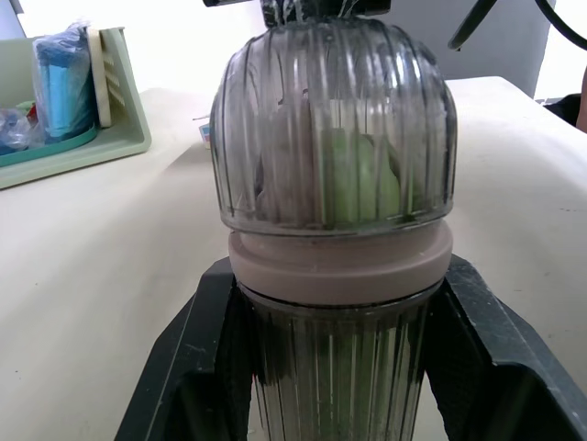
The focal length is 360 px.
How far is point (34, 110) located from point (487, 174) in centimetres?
48.9

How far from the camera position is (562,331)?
0.142m

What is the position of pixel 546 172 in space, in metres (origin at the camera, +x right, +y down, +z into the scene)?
(0.181, -0.036, 0.257)

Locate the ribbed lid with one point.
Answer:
(335, 119)

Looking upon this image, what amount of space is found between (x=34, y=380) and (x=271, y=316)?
157 mm

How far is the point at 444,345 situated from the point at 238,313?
39mm

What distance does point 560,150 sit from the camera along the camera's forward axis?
0.937 ft

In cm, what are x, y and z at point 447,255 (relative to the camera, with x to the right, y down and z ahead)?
(2.7, 0.6, 6.4)

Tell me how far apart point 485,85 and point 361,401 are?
0.516 m

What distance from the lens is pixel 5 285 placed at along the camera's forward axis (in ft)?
0.758

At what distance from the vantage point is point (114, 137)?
441mm

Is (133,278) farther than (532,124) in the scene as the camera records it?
No

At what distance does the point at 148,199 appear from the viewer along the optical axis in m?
0.311

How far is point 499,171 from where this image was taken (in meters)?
0.266

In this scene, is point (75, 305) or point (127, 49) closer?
point (75, 305)

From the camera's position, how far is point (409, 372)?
70 mm

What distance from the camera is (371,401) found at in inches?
2.75

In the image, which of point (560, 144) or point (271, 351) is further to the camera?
point (560, 144)

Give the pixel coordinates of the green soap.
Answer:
[362,179]
